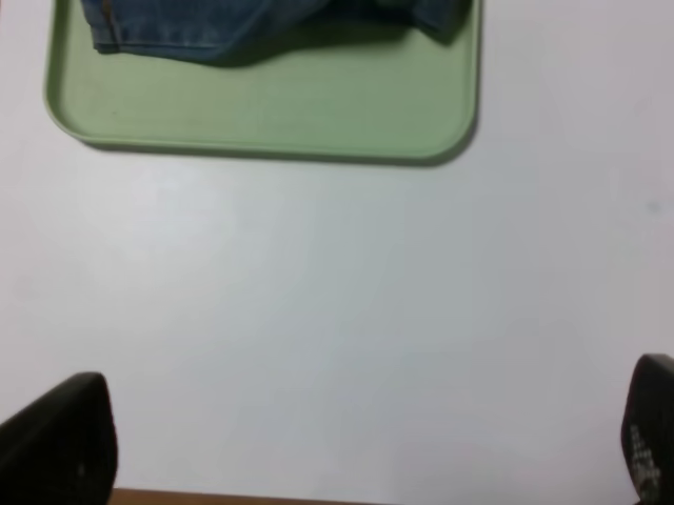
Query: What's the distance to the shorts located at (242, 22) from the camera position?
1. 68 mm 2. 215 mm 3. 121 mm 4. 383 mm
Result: 4
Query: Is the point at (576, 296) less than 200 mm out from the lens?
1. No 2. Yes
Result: 1
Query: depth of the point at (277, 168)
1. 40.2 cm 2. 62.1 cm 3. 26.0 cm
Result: 1
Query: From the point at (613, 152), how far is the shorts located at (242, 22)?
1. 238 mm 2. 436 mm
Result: 1
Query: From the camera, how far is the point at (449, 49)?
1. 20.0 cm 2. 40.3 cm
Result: 2
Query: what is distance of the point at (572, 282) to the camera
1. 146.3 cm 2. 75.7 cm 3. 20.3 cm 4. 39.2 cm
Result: 4
